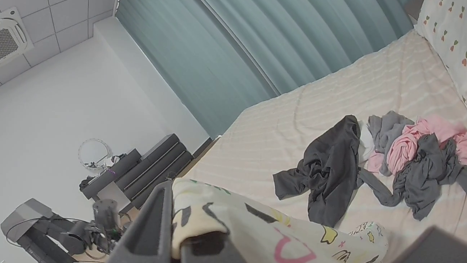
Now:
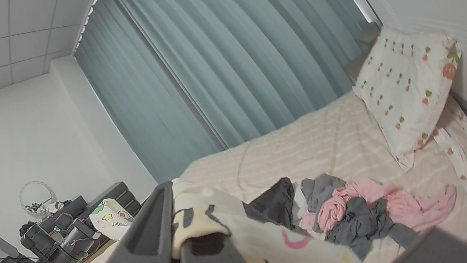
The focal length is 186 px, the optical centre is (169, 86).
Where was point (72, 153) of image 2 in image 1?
[125, 109]
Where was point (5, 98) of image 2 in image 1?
[55, 66]
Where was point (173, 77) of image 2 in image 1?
[220, 23]
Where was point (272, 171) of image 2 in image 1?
[333, 113]
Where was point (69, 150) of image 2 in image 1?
[121, 107]
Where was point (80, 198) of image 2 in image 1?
[135, 151]
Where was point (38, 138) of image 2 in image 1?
[91, 98]
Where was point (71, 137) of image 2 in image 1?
[122, 94]
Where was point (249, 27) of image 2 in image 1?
out of view
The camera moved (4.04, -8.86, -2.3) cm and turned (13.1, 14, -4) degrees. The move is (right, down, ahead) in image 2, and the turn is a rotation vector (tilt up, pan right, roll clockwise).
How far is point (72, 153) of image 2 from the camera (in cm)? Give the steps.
In image 1: (125, 109)
Lens distortion: too large to triangulate
Depth by eye ≈ 275.4 cm
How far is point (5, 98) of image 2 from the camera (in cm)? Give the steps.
In image 1: (55, 66)
Lens distortion: too large to triangulate
Depth by eye ≈ 249.1 cm
